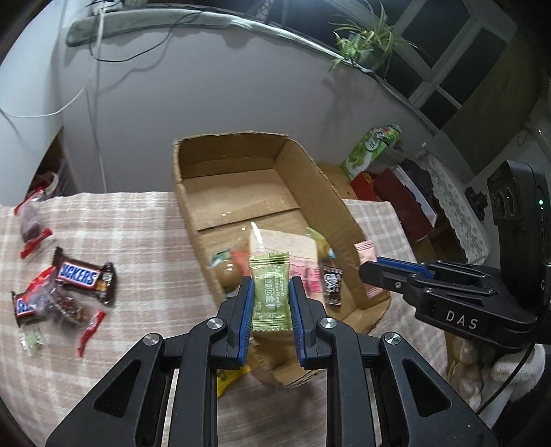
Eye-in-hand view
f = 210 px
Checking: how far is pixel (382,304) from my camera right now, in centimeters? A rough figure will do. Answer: 20 centimeters
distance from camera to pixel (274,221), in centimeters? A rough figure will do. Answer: 27 centimeters
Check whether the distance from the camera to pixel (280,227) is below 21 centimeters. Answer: no
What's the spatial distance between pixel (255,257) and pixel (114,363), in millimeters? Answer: 167 millimeters
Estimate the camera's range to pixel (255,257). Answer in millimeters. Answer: 128 millimeters
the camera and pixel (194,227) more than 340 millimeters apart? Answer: no
